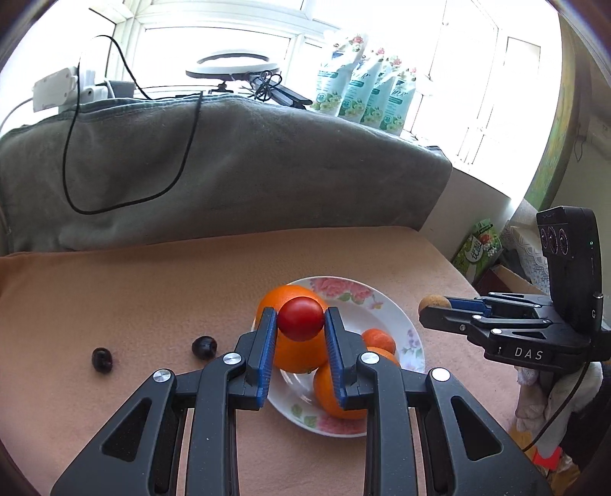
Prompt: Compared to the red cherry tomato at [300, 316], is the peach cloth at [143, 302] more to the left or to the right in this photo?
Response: left

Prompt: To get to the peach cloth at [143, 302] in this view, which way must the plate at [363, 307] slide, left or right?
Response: left

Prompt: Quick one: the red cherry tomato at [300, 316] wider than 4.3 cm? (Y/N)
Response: N

